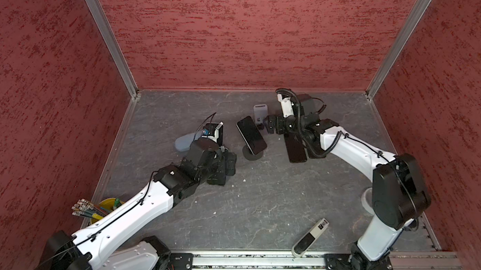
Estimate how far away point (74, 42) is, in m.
0.828
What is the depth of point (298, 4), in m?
0.916
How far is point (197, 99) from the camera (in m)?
1.206
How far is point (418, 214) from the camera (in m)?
0.497
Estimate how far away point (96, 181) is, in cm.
97.5
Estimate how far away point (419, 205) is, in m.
0.492
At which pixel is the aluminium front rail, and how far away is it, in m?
(146, 268), 0.613 m
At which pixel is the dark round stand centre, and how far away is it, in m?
(248, 154), 0.971 m
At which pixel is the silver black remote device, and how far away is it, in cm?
(300, 249), 74.1 cm
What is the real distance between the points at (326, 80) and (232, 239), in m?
0.830
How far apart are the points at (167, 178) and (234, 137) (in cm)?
52.3
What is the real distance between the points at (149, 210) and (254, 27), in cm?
76.9
